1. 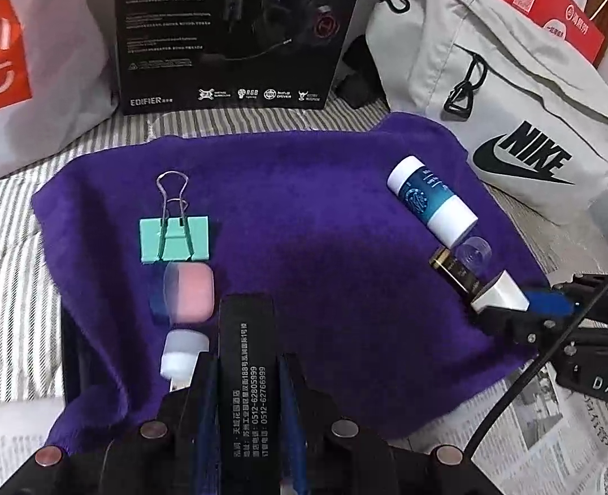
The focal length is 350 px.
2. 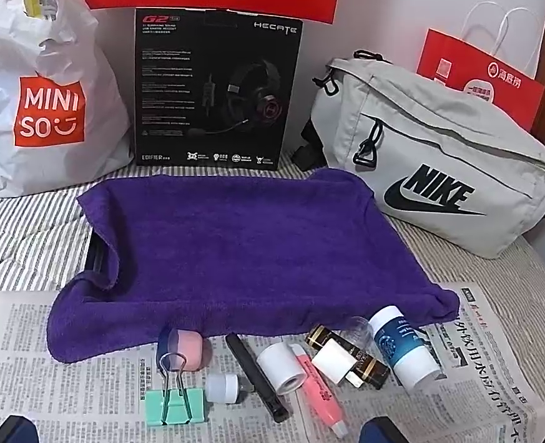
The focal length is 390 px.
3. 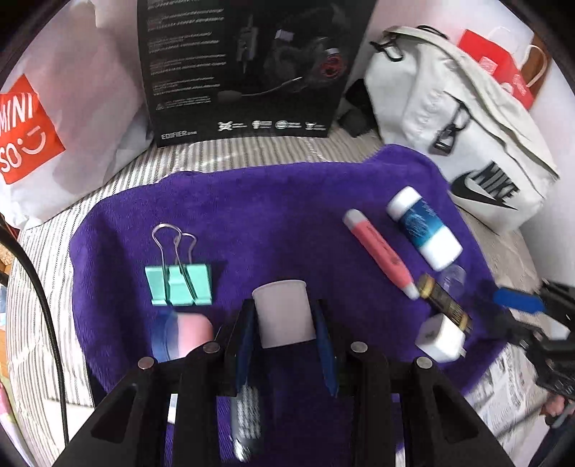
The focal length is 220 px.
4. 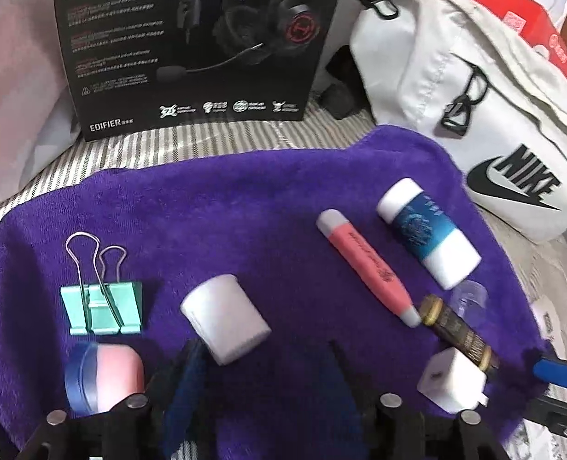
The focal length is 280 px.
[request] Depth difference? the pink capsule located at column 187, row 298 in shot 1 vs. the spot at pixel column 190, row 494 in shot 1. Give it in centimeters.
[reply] 11.3 cm
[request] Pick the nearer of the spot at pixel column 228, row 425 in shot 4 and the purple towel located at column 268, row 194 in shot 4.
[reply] The spot at pixel column 228, row 425 in shot 4
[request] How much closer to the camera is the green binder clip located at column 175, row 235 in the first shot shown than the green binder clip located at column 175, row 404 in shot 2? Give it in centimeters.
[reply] 4.2 cm
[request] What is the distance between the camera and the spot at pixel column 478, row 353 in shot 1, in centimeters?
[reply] 21.7 cm
